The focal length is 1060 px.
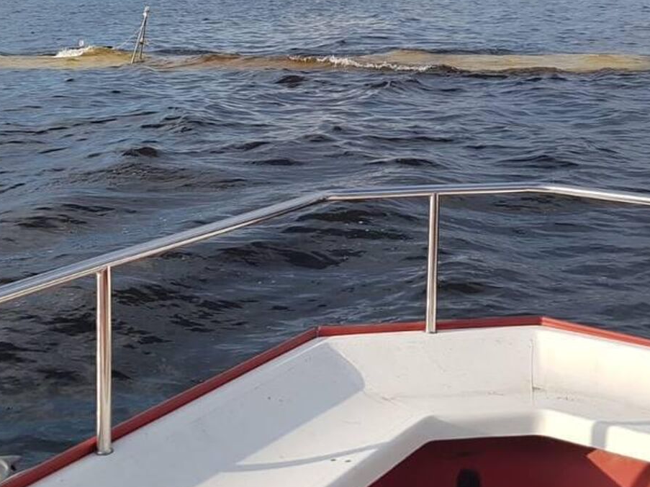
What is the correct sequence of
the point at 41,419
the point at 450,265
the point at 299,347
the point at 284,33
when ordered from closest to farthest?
1. the point at 299,347
2. the point at 41,419
3. the point at 450,265
4. the point at 284,33

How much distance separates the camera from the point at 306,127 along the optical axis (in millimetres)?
20991

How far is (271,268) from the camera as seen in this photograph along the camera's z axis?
37.2 ft

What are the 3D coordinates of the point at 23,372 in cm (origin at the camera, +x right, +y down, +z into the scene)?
(-240, 102, 840)

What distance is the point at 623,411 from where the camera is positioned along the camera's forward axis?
3839mm

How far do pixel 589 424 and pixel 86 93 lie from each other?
79.2 ft

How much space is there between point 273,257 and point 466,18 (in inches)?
2236

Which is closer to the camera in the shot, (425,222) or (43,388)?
(43,388)

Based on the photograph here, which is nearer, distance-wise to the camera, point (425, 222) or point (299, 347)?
point (299, 347)

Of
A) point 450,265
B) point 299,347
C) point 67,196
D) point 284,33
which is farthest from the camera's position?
point 284,33

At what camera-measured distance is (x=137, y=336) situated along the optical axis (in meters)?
9.24

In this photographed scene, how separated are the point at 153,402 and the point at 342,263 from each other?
13.4 feet

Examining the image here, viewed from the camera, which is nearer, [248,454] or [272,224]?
[248,454]

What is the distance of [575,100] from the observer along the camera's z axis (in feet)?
83.3

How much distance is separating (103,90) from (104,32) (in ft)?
100

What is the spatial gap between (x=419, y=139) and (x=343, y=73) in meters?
11.6

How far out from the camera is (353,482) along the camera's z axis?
3283 millimetres

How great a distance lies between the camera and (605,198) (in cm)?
424

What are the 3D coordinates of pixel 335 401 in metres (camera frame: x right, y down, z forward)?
(0.03, 0.56, 3.81)

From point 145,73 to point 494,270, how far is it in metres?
22.0

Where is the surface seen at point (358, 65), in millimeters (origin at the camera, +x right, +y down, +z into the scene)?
(1021, -5517, 32789)

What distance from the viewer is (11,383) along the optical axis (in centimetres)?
819

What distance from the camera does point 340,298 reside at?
412 inches
